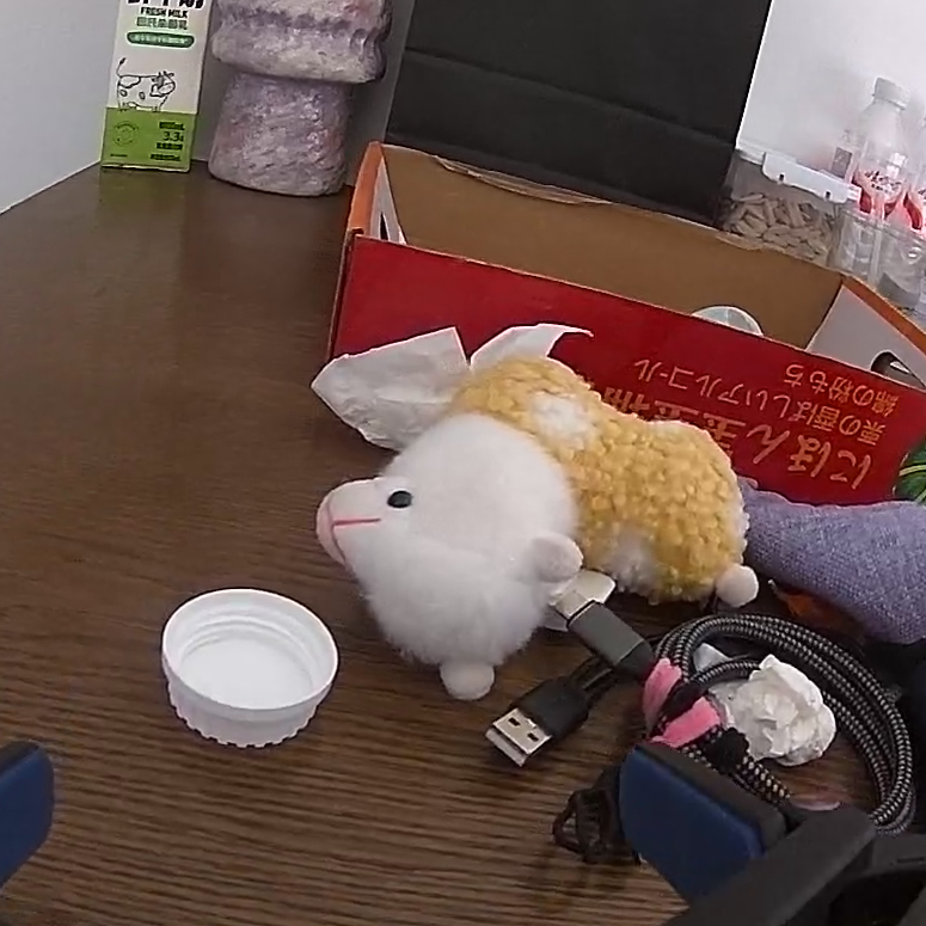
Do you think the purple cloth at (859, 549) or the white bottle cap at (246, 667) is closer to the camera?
the white bottle cap
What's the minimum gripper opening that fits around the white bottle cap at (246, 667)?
4.1 cm
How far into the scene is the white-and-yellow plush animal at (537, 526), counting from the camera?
21.7 cm
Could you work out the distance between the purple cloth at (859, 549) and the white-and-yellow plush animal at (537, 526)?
12.2 cm
